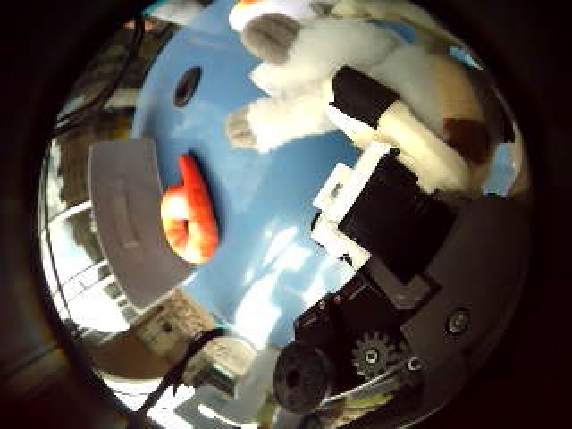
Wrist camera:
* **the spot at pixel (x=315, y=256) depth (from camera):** 12.8 centimeters
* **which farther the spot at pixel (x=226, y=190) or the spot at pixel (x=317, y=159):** the spot at pixel (x=226, y=190)
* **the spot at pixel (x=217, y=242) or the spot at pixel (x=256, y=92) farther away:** the spot at pixel (x=217, y=242)
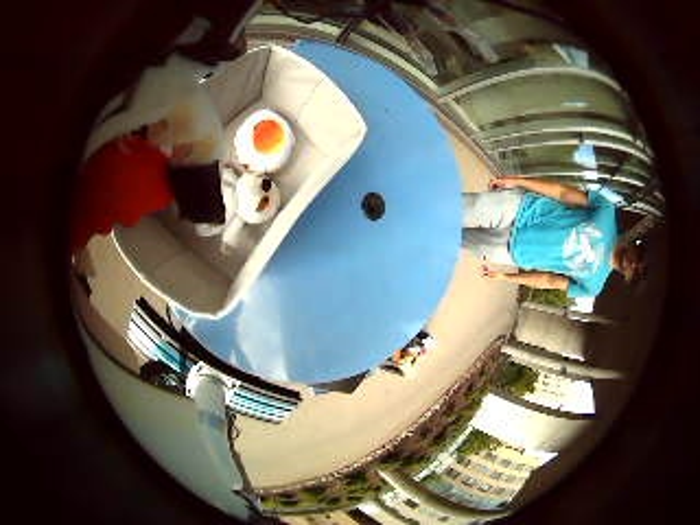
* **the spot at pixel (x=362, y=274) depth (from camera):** 42.5 centimeters
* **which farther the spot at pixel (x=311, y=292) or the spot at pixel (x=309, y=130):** the spot at pixel (x=311, y=292)
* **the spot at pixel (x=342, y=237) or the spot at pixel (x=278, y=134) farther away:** the spot at pixel (x=342, y=237)
